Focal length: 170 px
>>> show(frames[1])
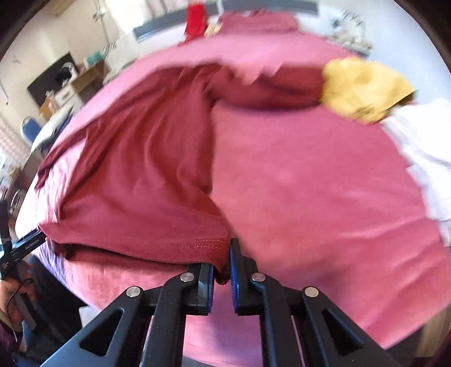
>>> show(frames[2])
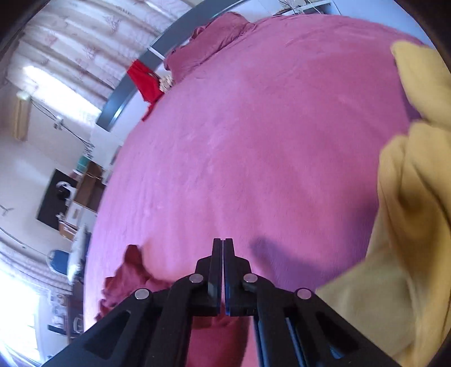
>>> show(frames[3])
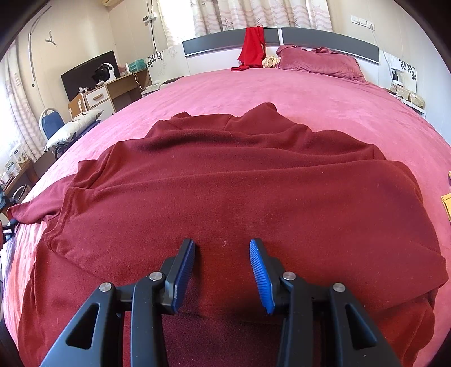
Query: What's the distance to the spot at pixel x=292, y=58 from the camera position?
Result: 98.7 cm.
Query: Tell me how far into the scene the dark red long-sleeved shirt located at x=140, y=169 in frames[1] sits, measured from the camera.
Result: 20.6 cm.
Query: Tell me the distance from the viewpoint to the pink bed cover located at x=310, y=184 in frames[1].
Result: 15.9 cm.
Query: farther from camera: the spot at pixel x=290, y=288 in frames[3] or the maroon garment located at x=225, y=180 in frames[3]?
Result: The maroon garment located at x=225, y=180 in frames[3].
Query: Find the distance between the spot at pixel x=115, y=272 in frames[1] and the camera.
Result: 14.9 cm.
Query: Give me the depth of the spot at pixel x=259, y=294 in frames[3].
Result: 8.6 cm.
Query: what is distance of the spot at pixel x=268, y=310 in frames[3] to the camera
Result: 6.2 cm.
